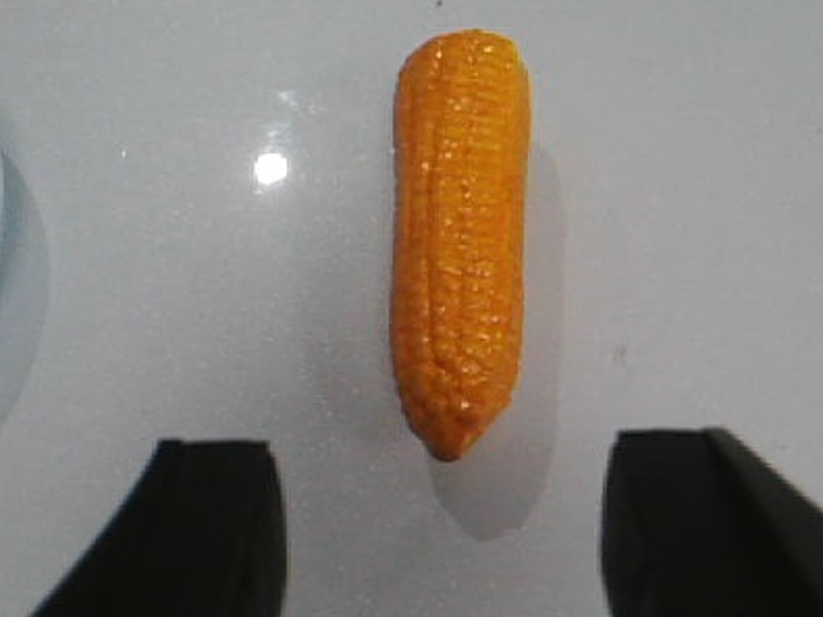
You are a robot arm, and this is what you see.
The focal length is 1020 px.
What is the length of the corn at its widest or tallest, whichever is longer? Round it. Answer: About 0.13 m.
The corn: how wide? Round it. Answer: About 0.04 m.
